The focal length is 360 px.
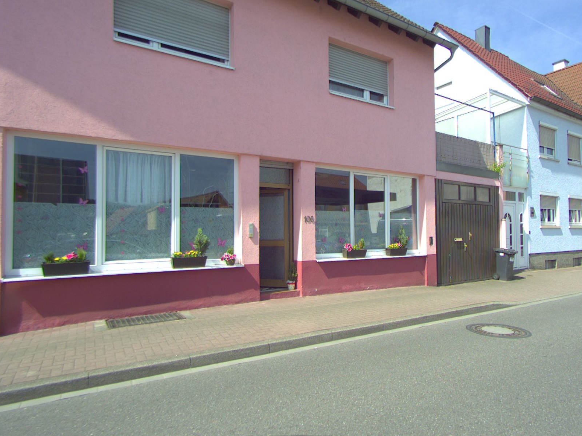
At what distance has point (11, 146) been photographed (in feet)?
16.8

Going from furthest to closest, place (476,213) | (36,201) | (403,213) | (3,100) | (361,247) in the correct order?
(476,213) → (403,213) → (361,247) → (36,201) → (3,100)

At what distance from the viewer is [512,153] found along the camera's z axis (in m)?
12.5

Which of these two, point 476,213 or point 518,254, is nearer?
point 476,213

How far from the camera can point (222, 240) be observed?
6.71 m

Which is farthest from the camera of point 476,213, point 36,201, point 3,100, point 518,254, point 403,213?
point 518,254

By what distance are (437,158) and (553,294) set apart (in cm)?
425

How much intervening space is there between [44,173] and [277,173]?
4.17 meters

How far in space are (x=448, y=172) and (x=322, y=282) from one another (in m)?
5.03

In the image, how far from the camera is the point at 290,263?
765cm

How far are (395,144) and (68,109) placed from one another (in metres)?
6.74

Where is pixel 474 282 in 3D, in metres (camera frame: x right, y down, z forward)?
(5.13, 1.75, 9.85)

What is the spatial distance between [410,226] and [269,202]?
3.92 m

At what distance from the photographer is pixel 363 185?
11301 millimetres

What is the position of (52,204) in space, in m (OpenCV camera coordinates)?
(-3.52, -0.20, 5.40)

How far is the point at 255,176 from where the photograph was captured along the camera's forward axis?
6.88m

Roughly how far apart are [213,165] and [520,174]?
10859 mm

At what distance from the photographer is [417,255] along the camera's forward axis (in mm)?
9089

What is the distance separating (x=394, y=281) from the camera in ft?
28.4

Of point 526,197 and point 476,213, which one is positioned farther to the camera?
point 526,197

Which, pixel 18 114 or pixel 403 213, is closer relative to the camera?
pixel 18 114

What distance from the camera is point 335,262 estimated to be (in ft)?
25.5

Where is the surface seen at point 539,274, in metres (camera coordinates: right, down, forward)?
(8.04, 1.75, 11.30)
